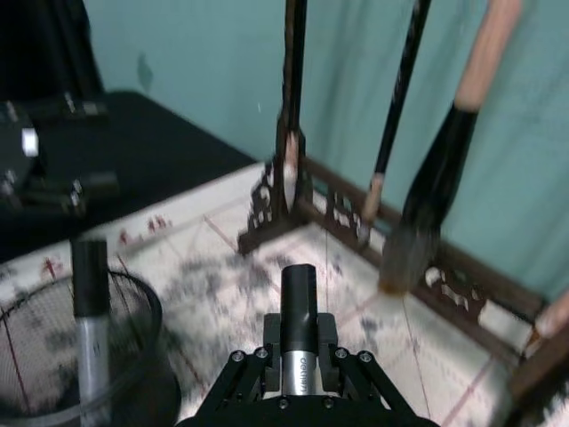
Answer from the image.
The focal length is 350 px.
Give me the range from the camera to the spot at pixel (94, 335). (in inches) Approx. 7.6 in
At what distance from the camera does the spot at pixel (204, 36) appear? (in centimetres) Approx. 49.7 cm
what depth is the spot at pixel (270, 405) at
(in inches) Approx. 4.3 in
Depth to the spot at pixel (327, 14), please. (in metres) Approx. 0.345 m
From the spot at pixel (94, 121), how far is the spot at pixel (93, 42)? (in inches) Approx. 25.2 in
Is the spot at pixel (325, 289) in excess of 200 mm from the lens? Yep
